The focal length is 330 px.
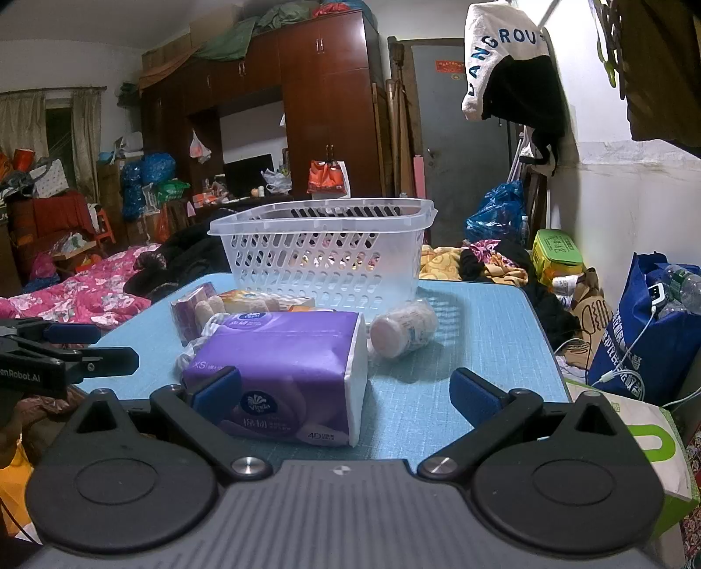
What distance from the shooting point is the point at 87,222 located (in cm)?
239.7

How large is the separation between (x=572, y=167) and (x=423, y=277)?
79.6 centimetres

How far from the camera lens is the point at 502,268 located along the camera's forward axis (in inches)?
44.85

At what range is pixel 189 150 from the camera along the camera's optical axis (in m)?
2.802

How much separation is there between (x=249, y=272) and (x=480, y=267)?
1.002 m

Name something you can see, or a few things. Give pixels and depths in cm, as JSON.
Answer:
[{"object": "soft purple tissue pack", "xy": [281, 372], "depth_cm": 19.2}]

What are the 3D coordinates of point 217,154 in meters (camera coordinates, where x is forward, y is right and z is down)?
(3.136, -1.428, -1.519)

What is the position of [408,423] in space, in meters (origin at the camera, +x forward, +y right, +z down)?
(0.231, 0.046, 0.099)

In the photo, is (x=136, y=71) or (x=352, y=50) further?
(x=136, y=71)

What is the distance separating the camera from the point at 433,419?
0.759ft

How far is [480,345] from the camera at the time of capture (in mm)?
321

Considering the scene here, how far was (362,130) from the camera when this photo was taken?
7.626 feet

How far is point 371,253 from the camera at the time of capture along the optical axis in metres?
0.345

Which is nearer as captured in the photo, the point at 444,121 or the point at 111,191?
the point at 444,121

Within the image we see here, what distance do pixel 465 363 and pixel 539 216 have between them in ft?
5.033

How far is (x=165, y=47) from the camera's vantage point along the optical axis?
2.399m

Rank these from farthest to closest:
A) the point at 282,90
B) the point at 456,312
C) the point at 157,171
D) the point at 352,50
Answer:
the point at 157,171 → the point at 282,90 → the point at 352,50 → the point at 456,312

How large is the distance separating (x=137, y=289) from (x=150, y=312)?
0.984m
